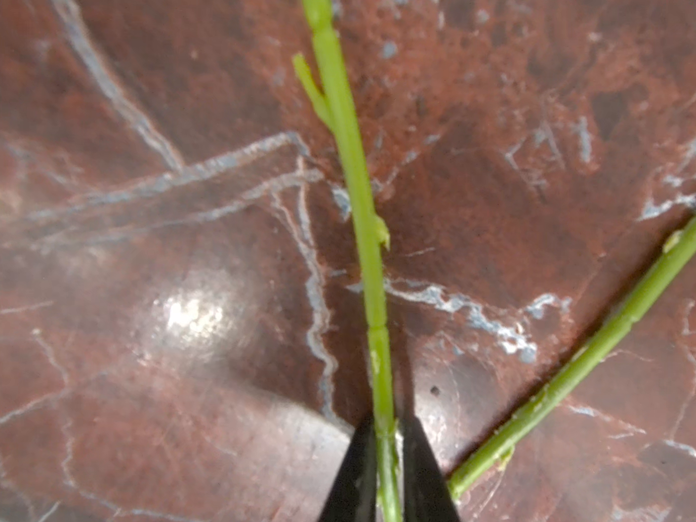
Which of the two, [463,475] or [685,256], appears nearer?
[685,256]

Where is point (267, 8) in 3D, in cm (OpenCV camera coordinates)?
(-1.5, -4.4, 6.3)

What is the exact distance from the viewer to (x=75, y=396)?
93mm

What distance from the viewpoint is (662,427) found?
0.329 feet

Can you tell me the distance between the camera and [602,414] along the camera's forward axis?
9.8cm

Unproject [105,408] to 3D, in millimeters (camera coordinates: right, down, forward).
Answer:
(-59, 34, 95)

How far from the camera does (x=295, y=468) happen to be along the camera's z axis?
4.05 inches

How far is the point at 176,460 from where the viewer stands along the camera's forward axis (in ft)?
0.332

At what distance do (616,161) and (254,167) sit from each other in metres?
0.082

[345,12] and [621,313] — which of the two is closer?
[345,12]

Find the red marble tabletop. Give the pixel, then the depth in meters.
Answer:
(115, 361), 0.090 meters

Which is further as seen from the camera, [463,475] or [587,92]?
[463,475]

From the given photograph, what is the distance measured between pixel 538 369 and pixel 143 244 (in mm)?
104

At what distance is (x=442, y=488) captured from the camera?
68 millimetres

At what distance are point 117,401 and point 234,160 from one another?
6.5cm

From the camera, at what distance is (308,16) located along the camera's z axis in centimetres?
6.3

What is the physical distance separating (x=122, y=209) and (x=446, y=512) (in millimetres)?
85

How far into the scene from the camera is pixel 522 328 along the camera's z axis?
0.285 feet
